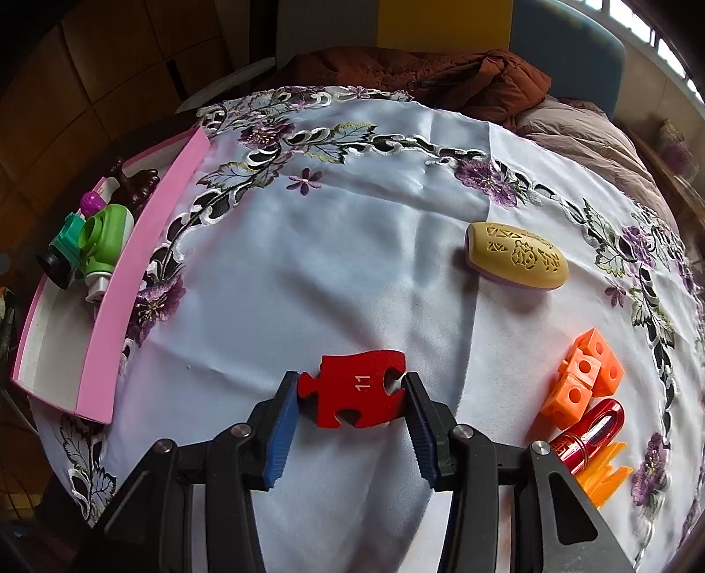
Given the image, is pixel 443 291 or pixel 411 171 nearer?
pixel 443 291

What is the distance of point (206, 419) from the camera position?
0.116m

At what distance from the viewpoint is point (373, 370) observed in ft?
0.370

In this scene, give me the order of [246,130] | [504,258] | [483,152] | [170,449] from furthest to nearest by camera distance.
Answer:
[246,130], [483,152], [504,258], [170,449]

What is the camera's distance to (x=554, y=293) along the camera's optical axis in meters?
0.145

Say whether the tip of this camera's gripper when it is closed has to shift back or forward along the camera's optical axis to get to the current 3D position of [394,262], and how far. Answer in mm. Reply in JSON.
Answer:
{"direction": "forward", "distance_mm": 26}

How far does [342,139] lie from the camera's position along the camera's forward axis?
0.220 m

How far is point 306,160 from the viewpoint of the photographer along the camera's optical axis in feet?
0.655

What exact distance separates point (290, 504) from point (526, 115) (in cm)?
65.0

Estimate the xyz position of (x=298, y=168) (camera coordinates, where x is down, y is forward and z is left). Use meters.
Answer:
(-0.113, 0.195, 0.042)

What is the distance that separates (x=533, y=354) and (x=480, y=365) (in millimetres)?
38

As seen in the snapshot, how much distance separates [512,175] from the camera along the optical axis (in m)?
0.197

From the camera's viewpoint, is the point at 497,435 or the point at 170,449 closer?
the point at 170,449

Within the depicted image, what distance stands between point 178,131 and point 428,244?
1.458 feet

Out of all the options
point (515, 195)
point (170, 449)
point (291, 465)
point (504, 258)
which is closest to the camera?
point (170, 449)

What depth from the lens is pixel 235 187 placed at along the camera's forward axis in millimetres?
205

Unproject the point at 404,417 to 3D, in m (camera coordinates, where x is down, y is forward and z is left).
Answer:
(0.050, 0.116, -0.025)

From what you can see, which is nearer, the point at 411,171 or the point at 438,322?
the point at 438,322

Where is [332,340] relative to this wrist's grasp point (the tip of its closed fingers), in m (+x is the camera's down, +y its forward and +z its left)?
(-0.021, 0.005, 0.010)

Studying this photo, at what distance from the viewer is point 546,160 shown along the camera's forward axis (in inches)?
8.56

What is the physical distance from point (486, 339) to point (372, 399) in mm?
71

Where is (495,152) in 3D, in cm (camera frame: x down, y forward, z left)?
(-15.6, 21.0, -14.5)

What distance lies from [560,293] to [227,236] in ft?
0.772

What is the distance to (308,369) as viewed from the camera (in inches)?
5.03

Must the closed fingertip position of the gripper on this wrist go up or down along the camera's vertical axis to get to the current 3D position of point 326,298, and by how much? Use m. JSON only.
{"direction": "up", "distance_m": 0.042}

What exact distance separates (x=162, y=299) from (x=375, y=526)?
0.604 feet

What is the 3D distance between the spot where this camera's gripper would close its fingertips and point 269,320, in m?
0.055
